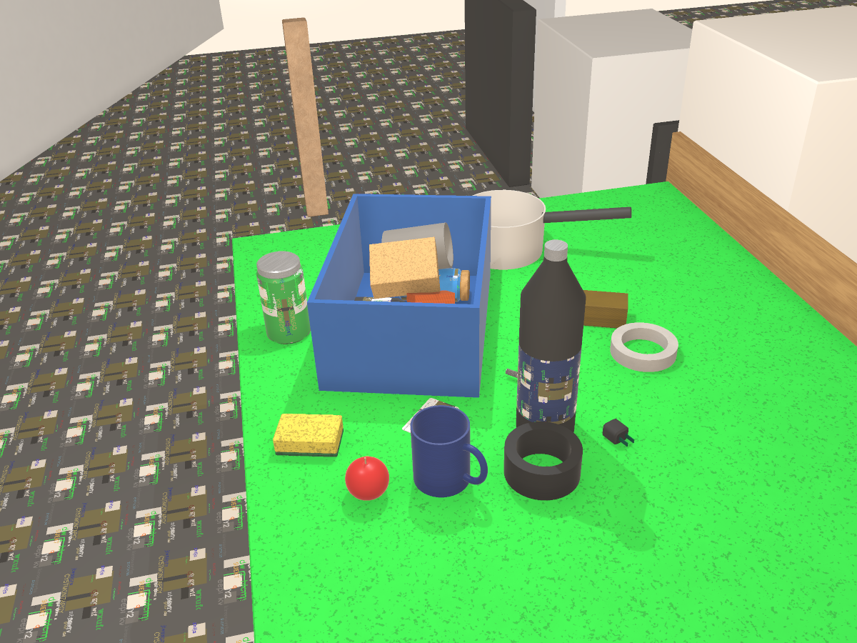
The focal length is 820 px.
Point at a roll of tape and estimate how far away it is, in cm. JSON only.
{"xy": [643, 359], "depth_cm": 133.3}
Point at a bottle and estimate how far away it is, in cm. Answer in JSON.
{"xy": [550, 341], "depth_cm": 110.3}
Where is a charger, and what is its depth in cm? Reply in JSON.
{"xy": [616, 432], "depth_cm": 119.0}
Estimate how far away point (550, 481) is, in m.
1.10
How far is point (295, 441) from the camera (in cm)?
119.0
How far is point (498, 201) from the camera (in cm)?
172.9
